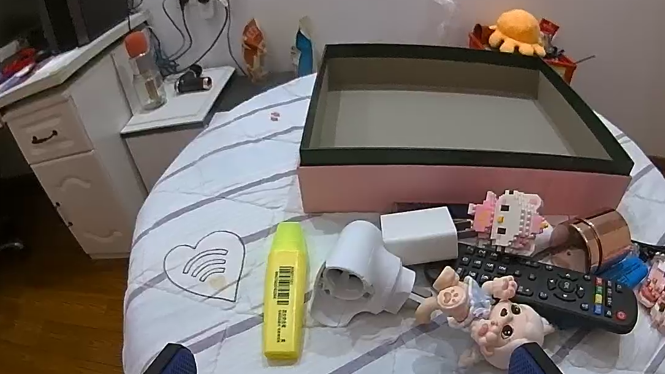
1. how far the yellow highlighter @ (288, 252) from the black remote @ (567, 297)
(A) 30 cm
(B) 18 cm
(B)
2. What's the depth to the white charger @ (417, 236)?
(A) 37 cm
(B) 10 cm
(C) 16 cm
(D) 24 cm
(D)
